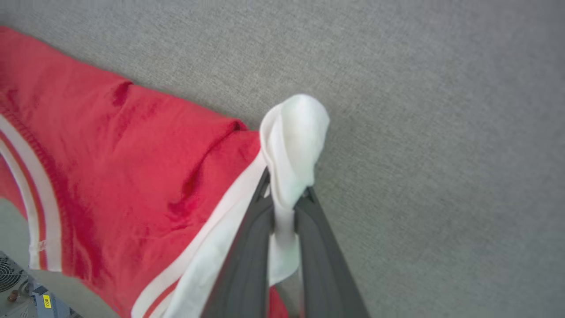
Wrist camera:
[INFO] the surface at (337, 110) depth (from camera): 14.2cm
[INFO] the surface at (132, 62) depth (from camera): 14.9cm
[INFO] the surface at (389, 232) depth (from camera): 14.5cm
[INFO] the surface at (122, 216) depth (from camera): 14.5cm
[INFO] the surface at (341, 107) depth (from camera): 14.2cm
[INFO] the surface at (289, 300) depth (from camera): 15.3cm
